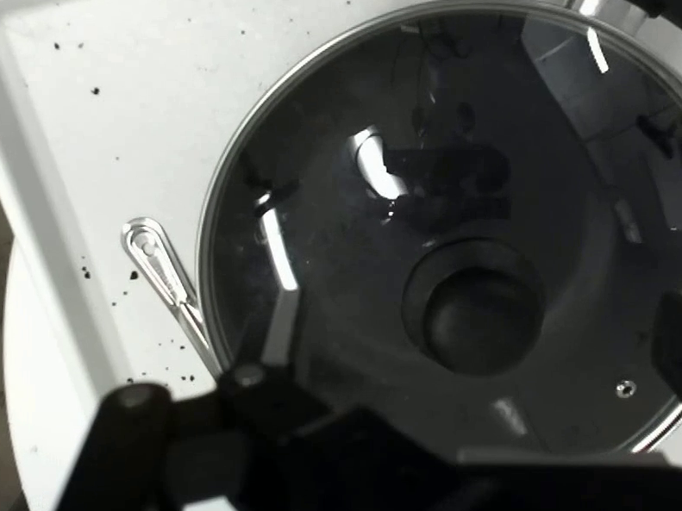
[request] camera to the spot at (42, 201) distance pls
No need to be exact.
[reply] About 0.43 meters.
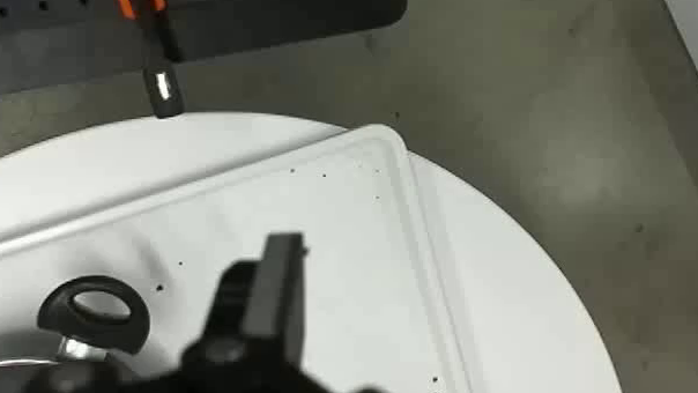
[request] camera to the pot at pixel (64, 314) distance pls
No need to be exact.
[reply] About 0.65 meters.
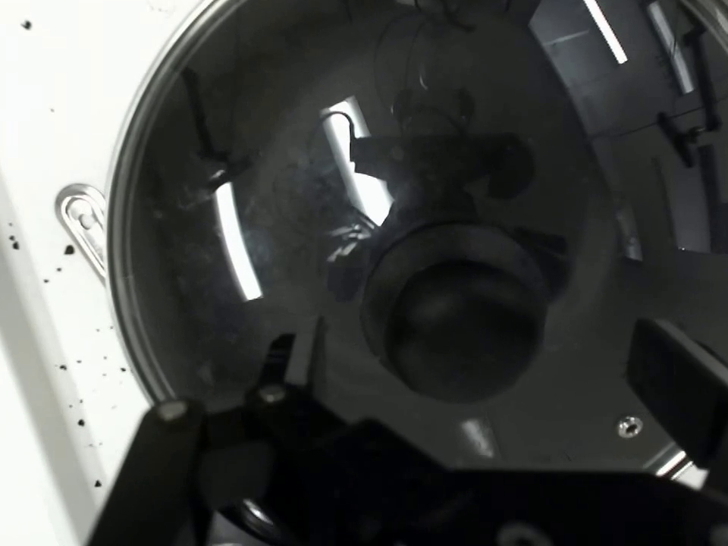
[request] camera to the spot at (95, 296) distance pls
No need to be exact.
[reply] About 0.36 meters.
